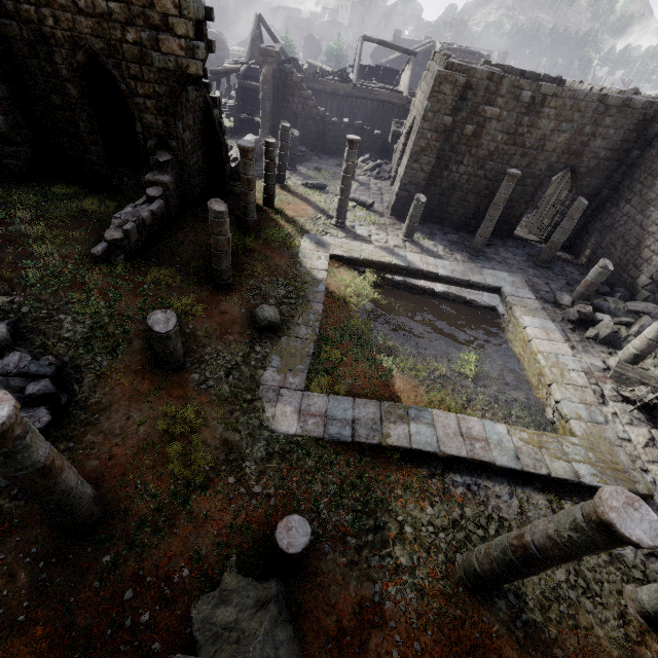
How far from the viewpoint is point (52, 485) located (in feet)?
14.3

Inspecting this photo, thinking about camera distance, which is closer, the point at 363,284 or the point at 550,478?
the point at 550,478

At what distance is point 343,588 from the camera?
5.63 metres

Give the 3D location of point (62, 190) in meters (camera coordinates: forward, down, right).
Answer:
(10.99, -4.62, -8.91)

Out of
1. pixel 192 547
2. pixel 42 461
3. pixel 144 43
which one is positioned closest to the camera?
pixel 42 461

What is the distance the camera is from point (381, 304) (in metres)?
12.7

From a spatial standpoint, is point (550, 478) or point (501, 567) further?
point (550, 478)

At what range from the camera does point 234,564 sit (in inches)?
219

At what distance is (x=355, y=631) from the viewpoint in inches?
206

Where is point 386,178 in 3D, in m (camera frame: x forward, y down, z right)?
(22.56, -10.33, 3.91)

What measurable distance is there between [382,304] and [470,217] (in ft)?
31.2

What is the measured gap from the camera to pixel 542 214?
18688 mm

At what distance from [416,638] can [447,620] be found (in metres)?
0.60

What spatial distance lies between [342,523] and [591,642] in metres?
4.69

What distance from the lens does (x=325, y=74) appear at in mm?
27531

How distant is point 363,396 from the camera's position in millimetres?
9023

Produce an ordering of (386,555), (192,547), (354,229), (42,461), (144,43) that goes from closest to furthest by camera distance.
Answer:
(42,461), (192,547), (386,555), (144,43), (354,229)

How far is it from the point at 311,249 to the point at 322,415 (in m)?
7.92

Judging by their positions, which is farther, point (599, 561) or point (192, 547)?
point (599, 561)

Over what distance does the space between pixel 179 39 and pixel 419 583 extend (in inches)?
558

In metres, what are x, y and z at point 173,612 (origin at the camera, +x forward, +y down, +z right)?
(4.98, 4.28, -2.36)

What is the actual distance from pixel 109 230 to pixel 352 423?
841 cm

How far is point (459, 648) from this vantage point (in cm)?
534
